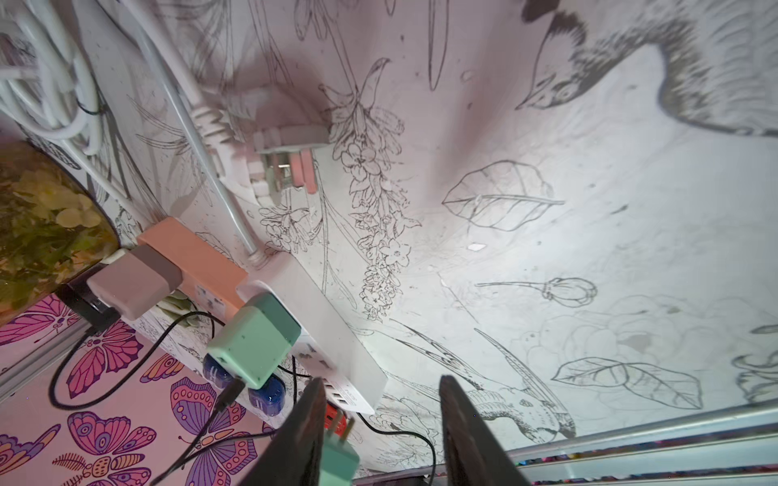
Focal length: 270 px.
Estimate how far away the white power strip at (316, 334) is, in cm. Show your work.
Physical span ≈ 15.0 cm
Edge pixels: (260, 269), (376, 403)
Span in the image = √((376 − 260)² + (403 − 269)²) = 177 px
Distance from the camera = focal length × physical span / span in the image = 270 × 15.0 / 177 = 22.9 cm
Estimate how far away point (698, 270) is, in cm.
10.9
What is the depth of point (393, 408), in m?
0.30
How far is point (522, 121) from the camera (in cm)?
10.5
